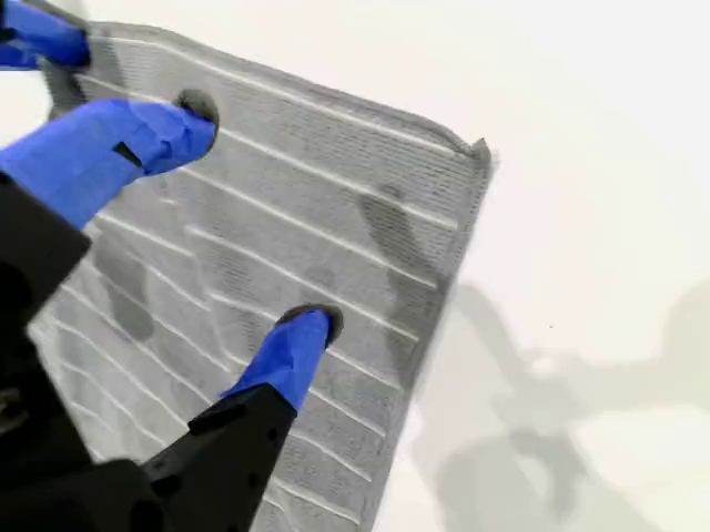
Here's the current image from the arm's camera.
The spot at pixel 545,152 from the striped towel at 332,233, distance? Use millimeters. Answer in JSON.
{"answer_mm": 83}

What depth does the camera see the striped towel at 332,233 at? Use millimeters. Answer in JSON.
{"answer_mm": 198}

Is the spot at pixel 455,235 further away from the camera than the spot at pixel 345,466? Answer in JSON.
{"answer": false}

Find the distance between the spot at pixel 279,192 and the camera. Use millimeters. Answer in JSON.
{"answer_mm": 205}

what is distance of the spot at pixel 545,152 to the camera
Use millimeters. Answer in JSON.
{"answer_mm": 163}

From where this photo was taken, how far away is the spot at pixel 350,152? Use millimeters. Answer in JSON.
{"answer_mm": 188}

